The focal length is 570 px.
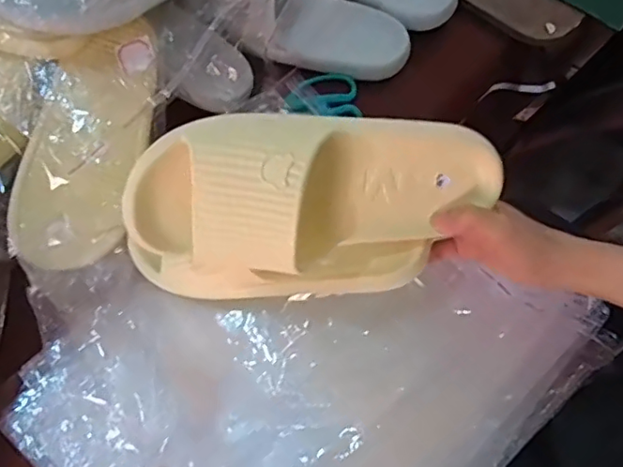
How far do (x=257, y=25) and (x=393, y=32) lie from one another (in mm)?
158

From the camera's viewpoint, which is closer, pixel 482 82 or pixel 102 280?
pixel 102 280

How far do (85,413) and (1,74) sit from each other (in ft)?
0.99

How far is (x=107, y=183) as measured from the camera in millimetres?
526

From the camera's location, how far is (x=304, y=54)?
0.67m

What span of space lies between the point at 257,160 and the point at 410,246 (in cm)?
14.9

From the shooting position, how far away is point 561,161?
119.3cm

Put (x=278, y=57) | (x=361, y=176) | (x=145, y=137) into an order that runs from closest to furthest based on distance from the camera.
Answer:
(x=361, y=176) < (x=145, y=137) < (x=278, y=57)

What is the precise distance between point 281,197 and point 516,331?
0.24 m

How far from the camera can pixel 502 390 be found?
0.44 meters

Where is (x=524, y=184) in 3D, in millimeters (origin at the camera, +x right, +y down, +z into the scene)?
(454, -105, 1220)

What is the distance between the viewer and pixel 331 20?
2.207 ft

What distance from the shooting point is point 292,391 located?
49.7 centimetres

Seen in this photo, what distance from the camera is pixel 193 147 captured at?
37.4cm

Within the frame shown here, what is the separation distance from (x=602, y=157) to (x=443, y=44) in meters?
0.64

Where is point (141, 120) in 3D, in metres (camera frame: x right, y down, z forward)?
(-0.161, -0.107, 0.530)

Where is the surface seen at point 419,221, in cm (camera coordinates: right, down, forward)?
(8.1, -0.9, 42.8)

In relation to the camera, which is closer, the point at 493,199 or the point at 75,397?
the point at 493,199

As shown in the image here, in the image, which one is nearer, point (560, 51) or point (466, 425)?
point (466, 425)

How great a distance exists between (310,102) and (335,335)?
25.0 centimetres

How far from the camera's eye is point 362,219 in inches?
16.68

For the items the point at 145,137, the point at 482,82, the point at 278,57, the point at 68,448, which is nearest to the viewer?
the point at 68,448

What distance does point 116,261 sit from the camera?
51.3 cm
